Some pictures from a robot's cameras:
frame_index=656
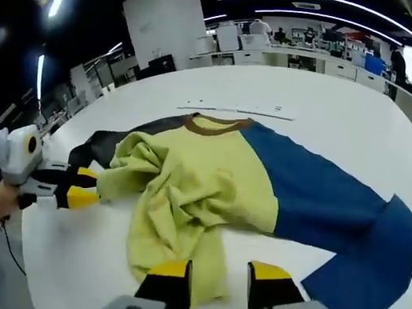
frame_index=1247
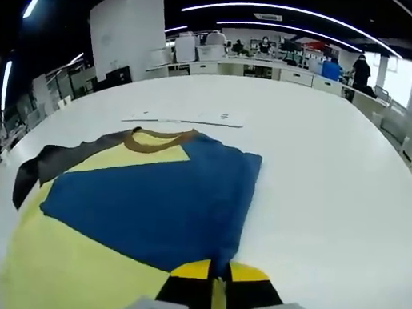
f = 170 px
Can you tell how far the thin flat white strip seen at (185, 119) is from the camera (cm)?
34.3cm

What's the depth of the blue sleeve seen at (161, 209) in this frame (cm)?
14.7cm

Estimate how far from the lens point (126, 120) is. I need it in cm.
39.0cm

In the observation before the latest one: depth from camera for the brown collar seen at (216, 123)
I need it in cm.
31.3cm

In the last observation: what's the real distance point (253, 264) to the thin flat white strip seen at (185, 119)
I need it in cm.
29.5cm

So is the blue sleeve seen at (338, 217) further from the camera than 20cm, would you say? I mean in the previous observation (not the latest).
no

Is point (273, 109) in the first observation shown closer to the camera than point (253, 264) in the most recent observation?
no

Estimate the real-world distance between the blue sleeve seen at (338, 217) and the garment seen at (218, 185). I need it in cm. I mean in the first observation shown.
12.3cm

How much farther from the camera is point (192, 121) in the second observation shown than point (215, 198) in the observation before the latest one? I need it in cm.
17.4cm

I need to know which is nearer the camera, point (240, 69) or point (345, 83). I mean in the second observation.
point (345, 83)

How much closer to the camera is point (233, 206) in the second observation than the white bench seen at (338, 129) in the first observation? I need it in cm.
10.4cm

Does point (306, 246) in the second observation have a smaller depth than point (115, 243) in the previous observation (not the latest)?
yes

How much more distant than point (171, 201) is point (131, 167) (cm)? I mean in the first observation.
4.3cm

